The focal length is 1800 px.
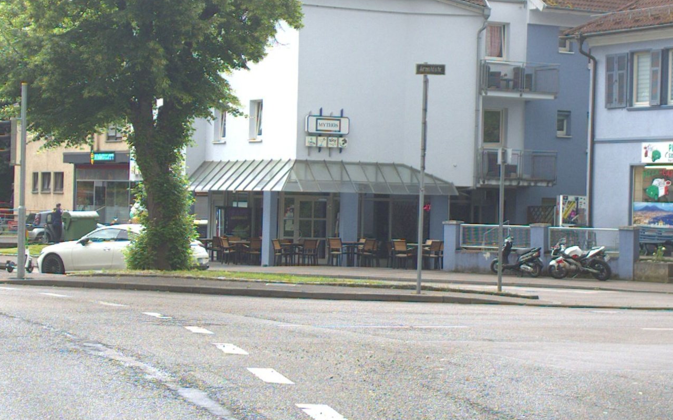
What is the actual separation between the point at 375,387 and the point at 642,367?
4.49 meters

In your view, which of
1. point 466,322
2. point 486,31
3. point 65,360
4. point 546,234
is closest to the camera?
point 65,360

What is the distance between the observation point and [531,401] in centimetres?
1496

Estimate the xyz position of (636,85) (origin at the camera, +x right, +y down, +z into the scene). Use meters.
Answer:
(8.94, -3.67, 54.05)

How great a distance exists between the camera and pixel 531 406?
14.5 meters

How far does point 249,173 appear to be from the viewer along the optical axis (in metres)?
59.3

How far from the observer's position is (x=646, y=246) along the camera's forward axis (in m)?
48.7

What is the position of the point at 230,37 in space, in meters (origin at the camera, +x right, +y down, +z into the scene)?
(-2.33, -3.78, 39.60)

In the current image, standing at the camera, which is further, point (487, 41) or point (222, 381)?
point (487, 41)

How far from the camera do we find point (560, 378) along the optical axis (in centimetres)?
1730

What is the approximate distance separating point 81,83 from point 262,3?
168 inches

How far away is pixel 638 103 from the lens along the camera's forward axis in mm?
53929

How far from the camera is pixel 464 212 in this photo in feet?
194

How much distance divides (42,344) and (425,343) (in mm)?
4665

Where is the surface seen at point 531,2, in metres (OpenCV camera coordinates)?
(6.54, -6.92, 60.60)

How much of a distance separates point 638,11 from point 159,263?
22.1m

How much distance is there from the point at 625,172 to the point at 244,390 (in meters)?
40.7

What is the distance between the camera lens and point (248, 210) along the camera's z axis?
63.2m

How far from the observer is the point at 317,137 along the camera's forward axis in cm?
5652

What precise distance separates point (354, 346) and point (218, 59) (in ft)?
64.0

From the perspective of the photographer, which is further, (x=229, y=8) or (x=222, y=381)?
(x=229, y=8)

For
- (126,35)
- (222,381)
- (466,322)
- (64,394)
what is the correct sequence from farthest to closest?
(126,35) → (466,322) → (222,381) → (64,394)

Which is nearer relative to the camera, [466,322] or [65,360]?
[65,360]
